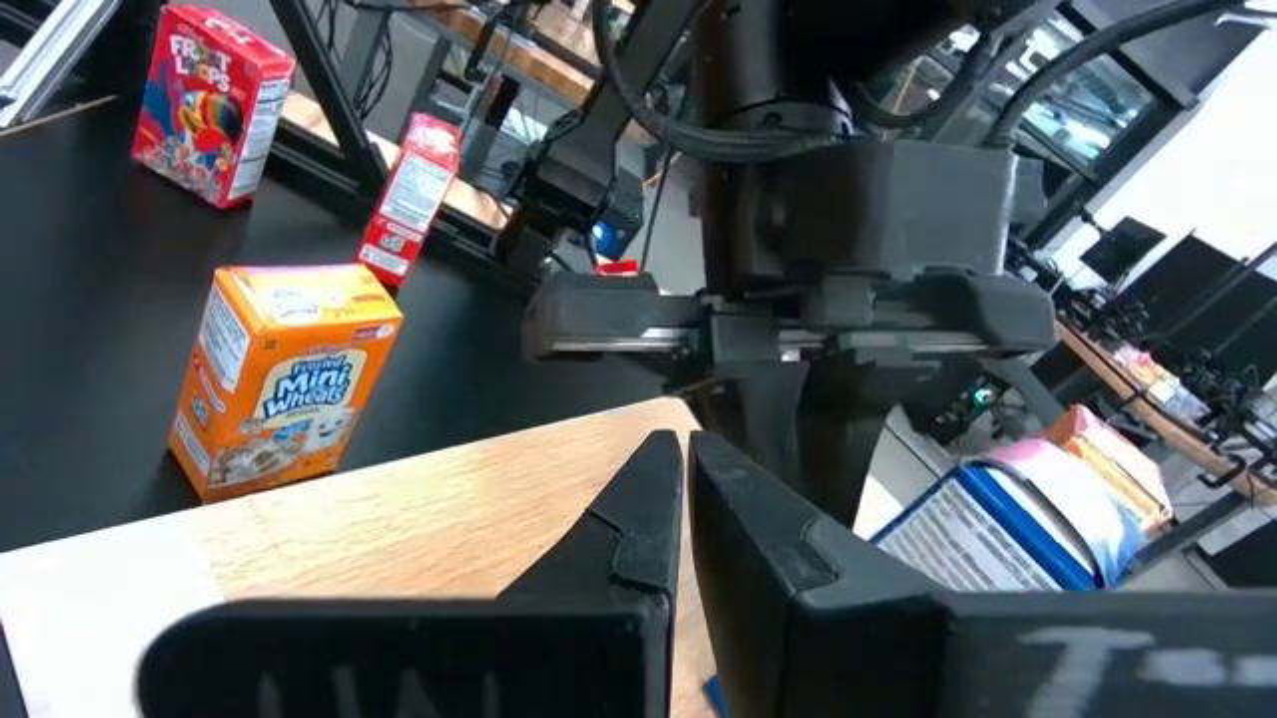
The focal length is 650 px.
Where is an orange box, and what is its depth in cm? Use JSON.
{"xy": [300, 328], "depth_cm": 28.2}
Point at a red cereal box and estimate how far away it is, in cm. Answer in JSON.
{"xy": [220, 78], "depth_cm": 44.7}
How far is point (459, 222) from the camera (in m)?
0.639
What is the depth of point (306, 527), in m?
0.189
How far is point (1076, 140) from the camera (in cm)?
421.9
